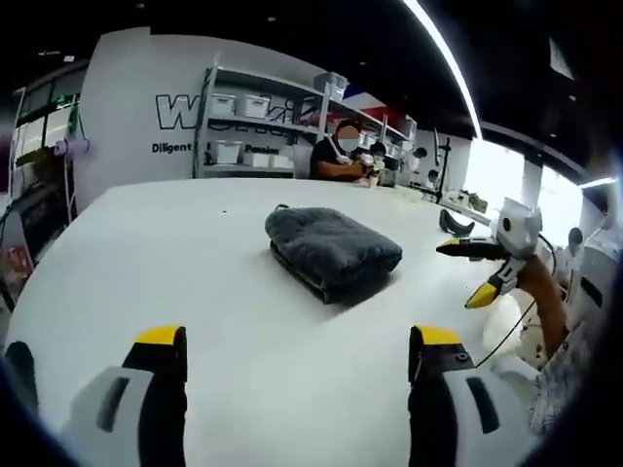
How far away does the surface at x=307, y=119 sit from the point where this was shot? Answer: Roughly 2965 millimeters from the viewpoint.
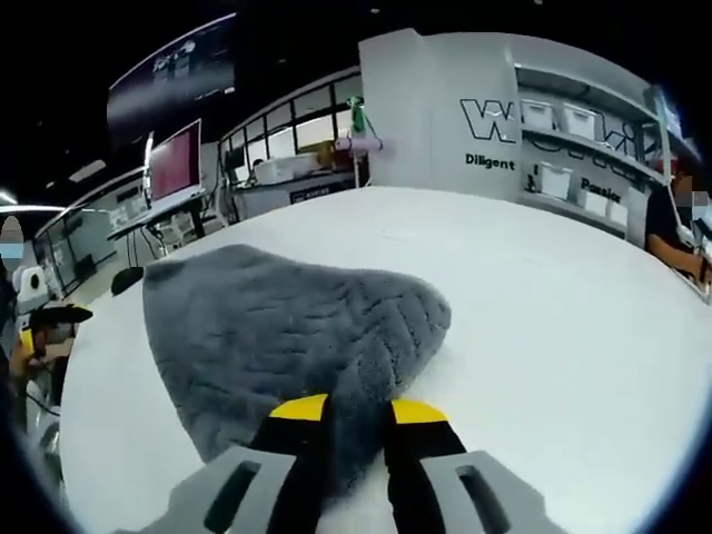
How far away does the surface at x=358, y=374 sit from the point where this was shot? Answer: Roughly 113 millimeters from the viewpoint.
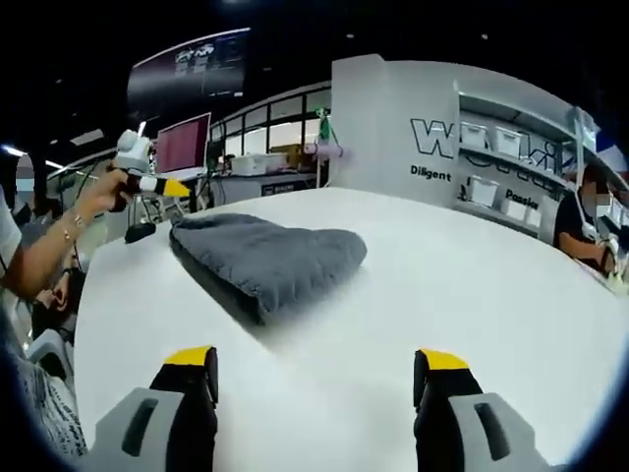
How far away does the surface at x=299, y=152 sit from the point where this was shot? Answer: Roughly 2590 millimeters from the viewpoint.
